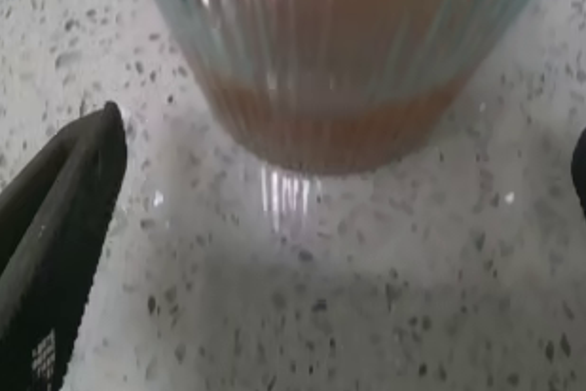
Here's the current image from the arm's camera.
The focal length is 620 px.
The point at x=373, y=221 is 0 centimetres above the counter.
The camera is 16 centimetres above the counter.
